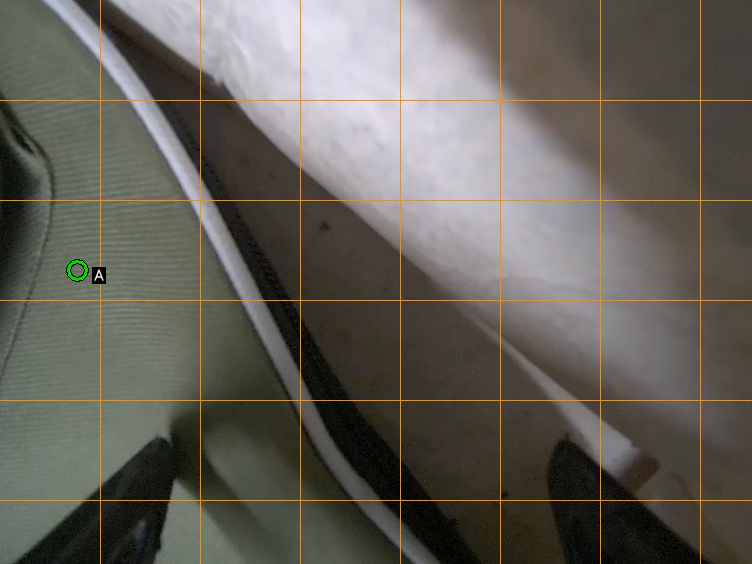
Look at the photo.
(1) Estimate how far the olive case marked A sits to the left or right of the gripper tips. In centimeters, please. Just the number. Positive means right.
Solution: -6.9
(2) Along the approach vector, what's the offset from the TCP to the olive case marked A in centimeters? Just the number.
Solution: 2.0
